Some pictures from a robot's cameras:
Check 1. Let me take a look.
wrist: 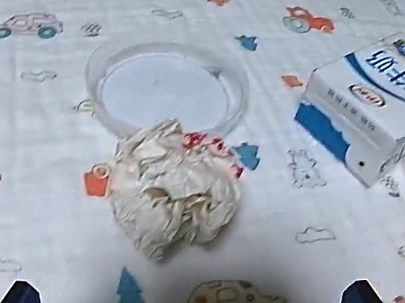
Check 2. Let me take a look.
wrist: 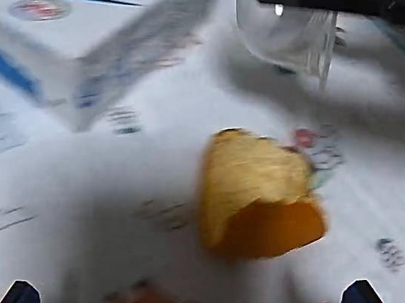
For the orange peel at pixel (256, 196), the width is 4 cm.
